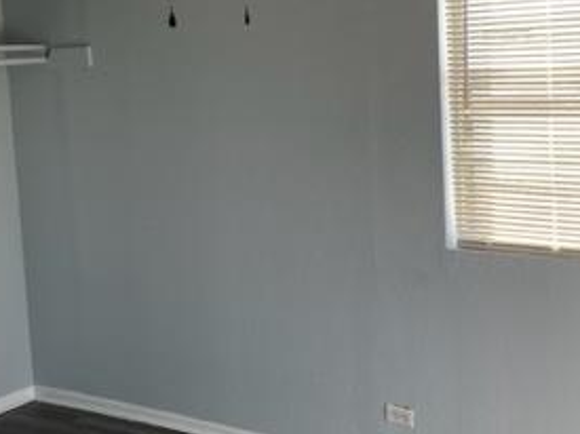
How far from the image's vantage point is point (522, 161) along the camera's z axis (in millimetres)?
3548

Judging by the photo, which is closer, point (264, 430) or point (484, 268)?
point (484, 268)

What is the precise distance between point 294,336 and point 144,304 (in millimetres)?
856

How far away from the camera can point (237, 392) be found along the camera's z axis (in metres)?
4.48

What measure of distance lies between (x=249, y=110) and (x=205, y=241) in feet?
2.11

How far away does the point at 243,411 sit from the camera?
14.7ft

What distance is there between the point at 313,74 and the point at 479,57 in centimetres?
71

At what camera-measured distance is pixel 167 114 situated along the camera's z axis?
4.45 m

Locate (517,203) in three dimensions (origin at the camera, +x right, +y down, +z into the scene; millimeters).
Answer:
(816, -49, 3589)

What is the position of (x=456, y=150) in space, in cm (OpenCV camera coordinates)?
(61, -24, 369)

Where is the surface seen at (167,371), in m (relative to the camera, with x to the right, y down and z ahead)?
(-0.57, 0.72, 4.71)

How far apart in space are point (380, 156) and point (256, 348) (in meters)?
1.07

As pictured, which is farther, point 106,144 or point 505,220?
point 106,144

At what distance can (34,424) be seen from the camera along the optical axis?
16.1 feet

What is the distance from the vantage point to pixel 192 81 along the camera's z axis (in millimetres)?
4352

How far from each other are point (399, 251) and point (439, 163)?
39 cm

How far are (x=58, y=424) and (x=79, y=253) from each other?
83 cm

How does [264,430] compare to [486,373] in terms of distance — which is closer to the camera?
[486,373]

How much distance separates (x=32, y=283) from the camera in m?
5.17

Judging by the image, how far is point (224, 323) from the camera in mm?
4457

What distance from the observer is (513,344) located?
3657 mm
